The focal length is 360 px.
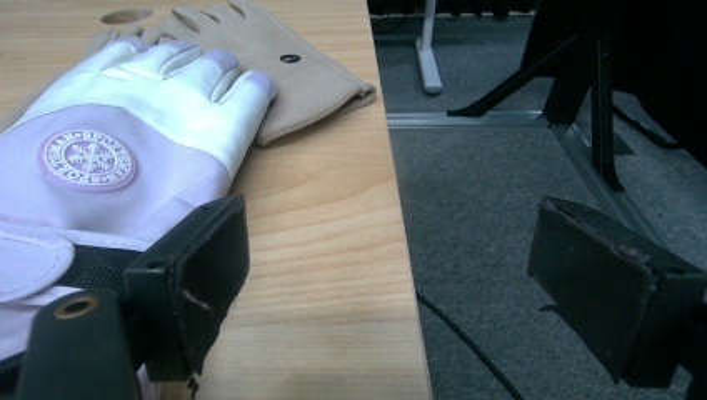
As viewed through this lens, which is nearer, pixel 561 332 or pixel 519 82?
pixel 561 332

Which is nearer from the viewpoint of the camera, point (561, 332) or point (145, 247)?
point (145, 247)

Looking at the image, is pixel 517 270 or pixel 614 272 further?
pixel 517 270

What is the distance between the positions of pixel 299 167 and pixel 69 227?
10.2 centimetres

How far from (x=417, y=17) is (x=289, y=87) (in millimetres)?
2028

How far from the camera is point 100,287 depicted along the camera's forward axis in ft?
0.321

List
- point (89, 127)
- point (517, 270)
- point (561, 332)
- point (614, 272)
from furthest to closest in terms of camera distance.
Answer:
1. point (517, 270)
2. point (561, 332)
3. point (89, 127)
4. point (614, 272)

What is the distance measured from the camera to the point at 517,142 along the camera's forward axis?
119.0cm

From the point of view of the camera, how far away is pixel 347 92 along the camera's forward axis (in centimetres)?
21.9

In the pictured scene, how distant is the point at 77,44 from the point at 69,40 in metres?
0.016

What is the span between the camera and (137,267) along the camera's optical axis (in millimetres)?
61

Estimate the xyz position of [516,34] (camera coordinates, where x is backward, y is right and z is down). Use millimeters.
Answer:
(-1824, 826, -838)

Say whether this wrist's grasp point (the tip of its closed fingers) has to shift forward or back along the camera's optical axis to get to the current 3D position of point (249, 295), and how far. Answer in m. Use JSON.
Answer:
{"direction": "forward", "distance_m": 0.026}

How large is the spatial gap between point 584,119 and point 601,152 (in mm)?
277

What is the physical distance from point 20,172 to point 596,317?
6.88 inches

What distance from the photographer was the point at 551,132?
1.227 m

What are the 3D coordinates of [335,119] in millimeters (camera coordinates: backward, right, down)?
(-225, -10, -50)

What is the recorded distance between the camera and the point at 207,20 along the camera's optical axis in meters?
0.298

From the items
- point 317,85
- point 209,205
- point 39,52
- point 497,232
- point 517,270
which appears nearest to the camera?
point 209,205

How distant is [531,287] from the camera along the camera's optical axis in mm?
809

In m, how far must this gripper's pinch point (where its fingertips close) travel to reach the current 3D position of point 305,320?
0.049

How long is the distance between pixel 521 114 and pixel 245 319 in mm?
1372

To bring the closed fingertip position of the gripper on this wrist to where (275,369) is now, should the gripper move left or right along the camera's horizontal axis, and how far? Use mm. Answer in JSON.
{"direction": "left", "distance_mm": 34}

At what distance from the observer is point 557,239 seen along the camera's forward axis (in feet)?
0.267

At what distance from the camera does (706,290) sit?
0.058 m

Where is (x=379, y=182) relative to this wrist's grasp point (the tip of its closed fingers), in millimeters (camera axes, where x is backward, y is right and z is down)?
(-70, 4, -15)

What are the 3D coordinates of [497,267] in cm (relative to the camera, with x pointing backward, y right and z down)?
(-84.9, 34.0, 16.0)
